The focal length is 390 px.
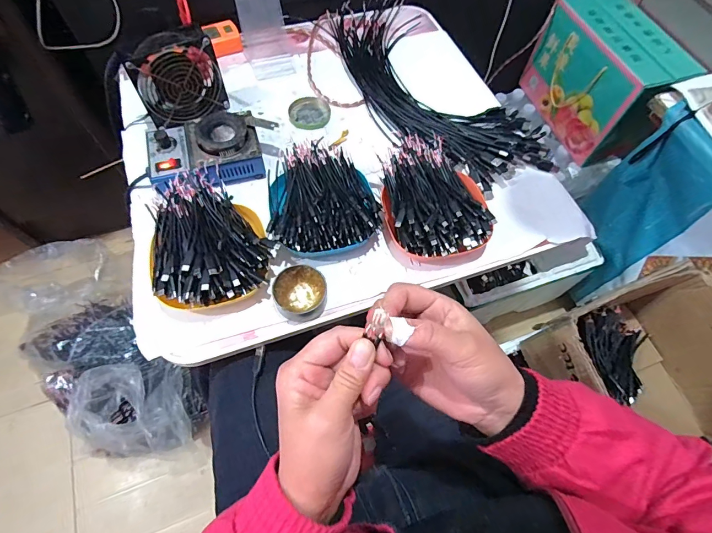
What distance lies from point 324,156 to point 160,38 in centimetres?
28.0

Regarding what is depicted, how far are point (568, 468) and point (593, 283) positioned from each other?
775 millimetres

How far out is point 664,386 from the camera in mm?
757

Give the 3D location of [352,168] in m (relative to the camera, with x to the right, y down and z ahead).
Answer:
(-0.005, -0.135, 0.536)

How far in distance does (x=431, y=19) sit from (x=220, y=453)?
82.5 cm

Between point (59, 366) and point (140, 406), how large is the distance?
26.7 centimetres

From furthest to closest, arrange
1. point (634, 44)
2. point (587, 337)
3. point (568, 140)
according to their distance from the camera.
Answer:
point (568, 140)
point (634, 44)
point (587, 337)

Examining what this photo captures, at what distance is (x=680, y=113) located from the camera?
0.633 meters

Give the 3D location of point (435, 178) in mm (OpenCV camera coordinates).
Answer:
(104, -115, 510)

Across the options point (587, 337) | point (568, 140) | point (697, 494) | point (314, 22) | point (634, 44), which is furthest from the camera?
point (568, 140)

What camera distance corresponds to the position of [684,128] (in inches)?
24.73

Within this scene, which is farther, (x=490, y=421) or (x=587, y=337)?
(x=587, y=337)

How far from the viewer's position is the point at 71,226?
1.007m

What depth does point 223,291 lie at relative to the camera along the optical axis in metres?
0.427

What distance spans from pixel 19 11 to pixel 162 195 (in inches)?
17.24

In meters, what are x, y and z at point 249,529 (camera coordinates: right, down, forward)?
(-0.070, 0.172, 0.253)

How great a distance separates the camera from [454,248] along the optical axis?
47.9 centimetres

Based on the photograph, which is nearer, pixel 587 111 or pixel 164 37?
pixel 164 37

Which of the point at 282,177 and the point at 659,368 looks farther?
the point at 659,368

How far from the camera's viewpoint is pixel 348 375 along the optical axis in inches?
10.10

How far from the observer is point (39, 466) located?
2.752ft

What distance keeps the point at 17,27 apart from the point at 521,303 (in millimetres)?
1164

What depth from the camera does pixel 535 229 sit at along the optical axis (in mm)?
543
